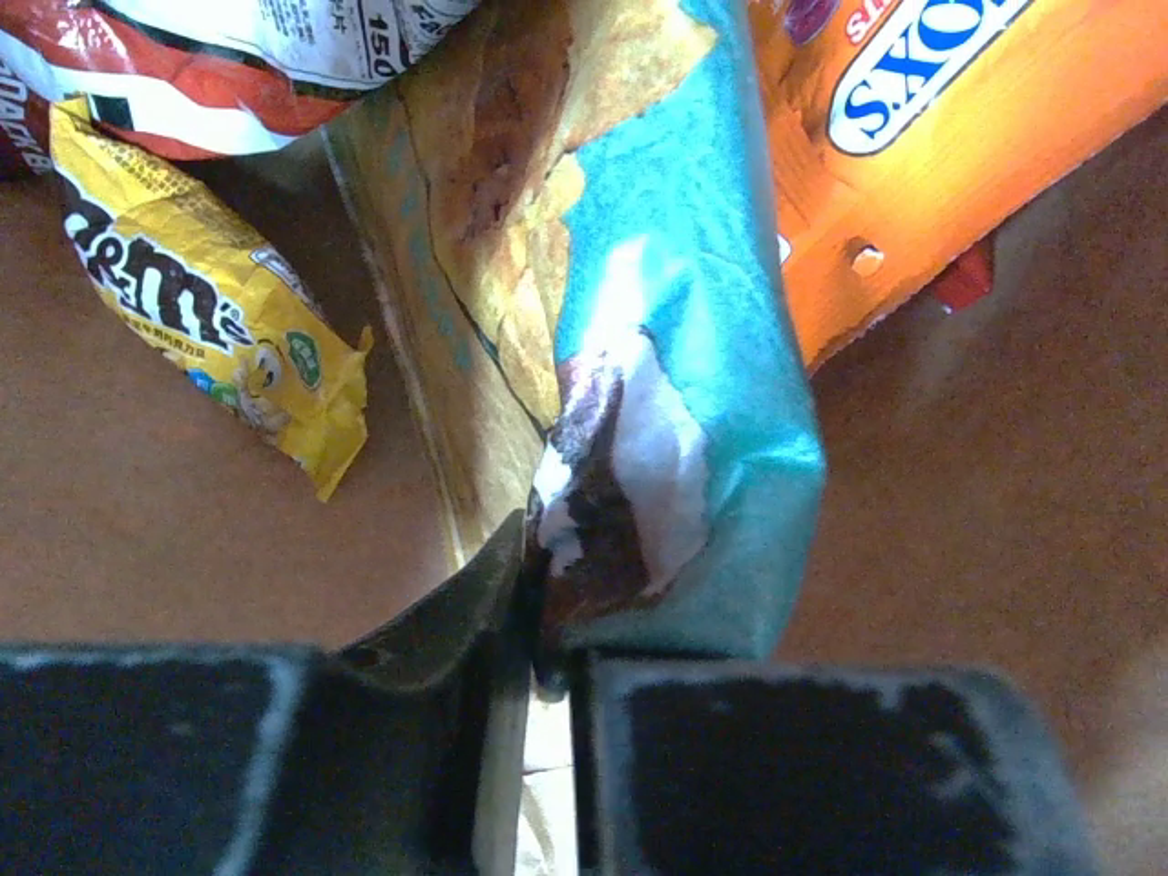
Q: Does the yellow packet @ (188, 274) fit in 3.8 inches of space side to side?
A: Yep.
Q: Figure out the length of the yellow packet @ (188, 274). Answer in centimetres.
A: 11.4 centimetres.
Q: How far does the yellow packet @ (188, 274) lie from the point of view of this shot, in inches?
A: 7.8 inches.
